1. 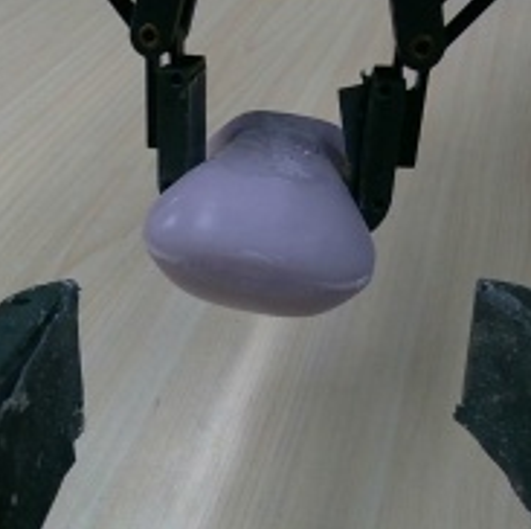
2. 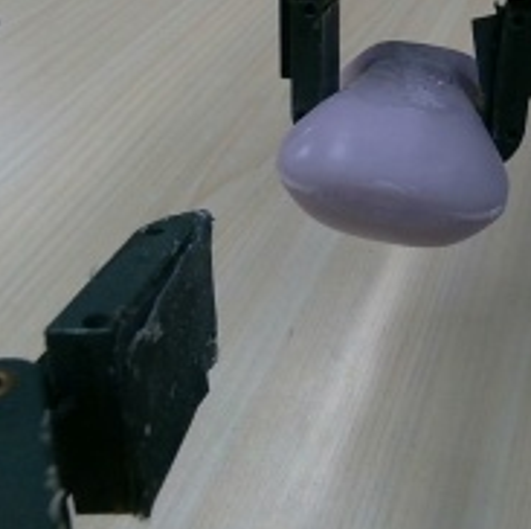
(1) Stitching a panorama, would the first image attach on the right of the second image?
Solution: yes
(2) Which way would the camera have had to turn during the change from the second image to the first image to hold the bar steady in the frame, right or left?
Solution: left
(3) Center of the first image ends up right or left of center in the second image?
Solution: right
